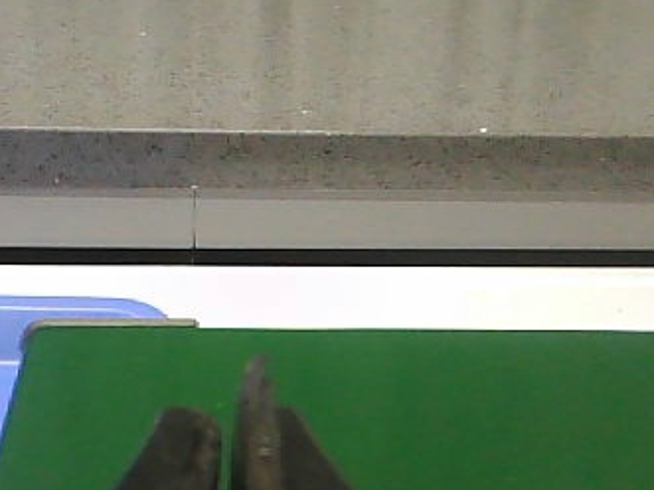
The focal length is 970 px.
How far into the scene is the spot at (60, 439), counting from the camera?
A: 36.9 centimeters
B: 70.6 centimeters
C: 135.0 centimeters
D: 258.1 centimeters
Answer: A
Of the two, the spot at (471, 408) and the spot at (149, 281), which one is farther back?
A: the spot at (149, 281)
B: the spot at (471, 408)
Answer: A
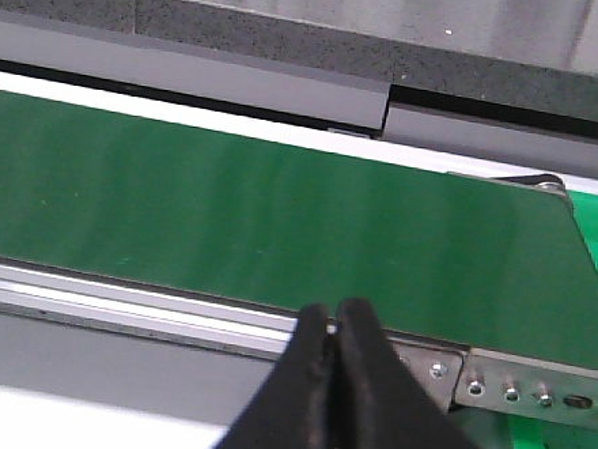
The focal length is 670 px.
How far into the scene is the spot at (413, 248), counting from the camera?
A: 33.4 centimeters
B: 60.1 centimeters
Answer: A
Of the two, the spot at (137, 101) and the spot at (523, 328), which one is farther back?
A: the spot at (523, 328)
B: the spot at (137, 101)
Answer: B
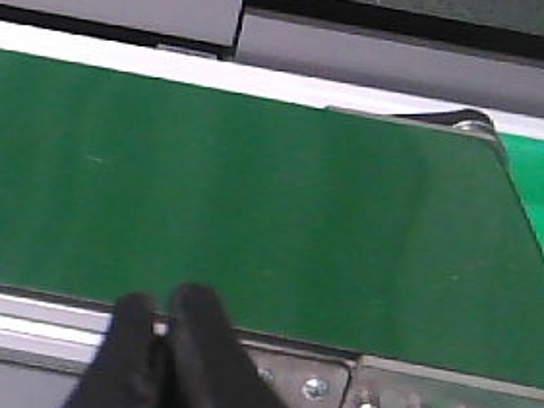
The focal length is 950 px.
How far into the scene is the spot at (473, 82), counting from the camera?
A: 113.5 centimeters
B: 62.1 centimeters
C: 34.0 centimeters
D: 18.6 centimeters
Answer: B
Of the two, the spot at (413, 28) and the spot at (72, 333), which one is farther back?
A: the spot at (72, 333)
B: the spot at (413, 28)
Answer: B
